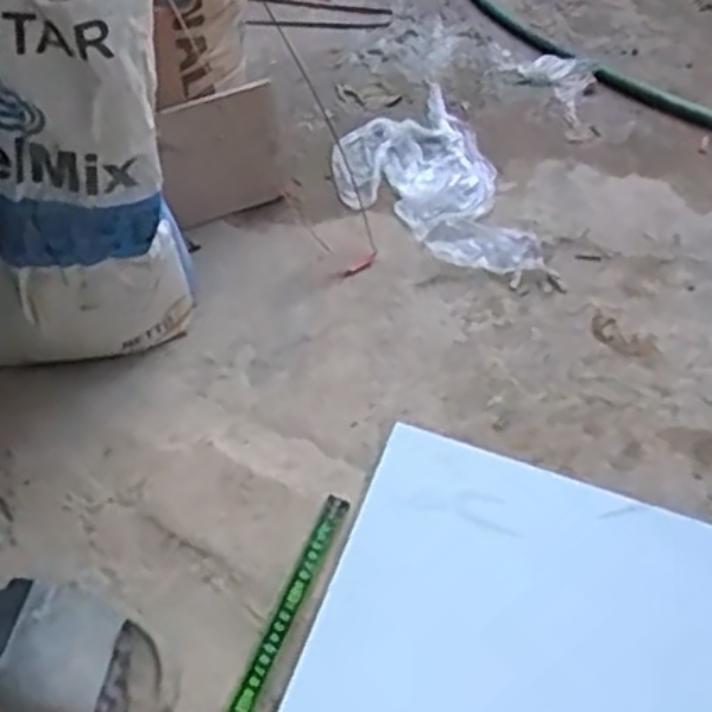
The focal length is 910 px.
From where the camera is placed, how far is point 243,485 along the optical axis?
962 millimetres

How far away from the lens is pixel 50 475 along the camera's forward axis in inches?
37.94

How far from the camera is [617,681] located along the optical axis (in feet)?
2.771

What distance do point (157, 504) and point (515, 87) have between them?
85.8 centimetres

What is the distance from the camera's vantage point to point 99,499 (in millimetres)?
952

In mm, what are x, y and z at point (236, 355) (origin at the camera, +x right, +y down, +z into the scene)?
(-142, -3, 1089)

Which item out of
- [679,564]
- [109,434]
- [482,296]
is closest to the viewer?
[679,564]

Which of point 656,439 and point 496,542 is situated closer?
point 496,542

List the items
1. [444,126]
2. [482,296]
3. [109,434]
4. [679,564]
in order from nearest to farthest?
[679,564] < [109,434] < [482,296] < [444,126]

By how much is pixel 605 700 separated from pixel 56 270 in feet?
2.116

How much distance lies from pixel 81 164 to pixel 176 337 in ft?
1.033

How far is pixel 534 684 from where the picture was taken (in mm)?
854

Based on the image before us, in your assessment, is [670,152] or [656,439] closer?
[656,439]

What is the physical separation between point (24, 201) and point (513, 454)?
551 mm

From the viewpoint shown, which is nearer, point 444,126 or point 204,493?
point 204,493

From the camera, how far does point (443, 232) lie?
47.46 inches

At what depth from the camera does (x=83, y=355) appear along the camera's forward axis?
1024mm

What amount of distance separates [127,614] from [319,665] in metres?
0.179

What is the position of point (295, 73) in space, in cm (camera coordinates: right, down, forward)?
(-9.5, -44.0, 137.4)

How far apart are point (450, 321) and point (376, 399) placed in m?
0.154

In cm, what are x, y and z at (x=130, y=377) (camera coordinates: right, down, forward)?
(-25.5, 2.2, 104.2)

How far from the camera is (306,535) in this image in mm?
931

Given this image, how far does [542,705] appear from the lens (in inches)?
33.23
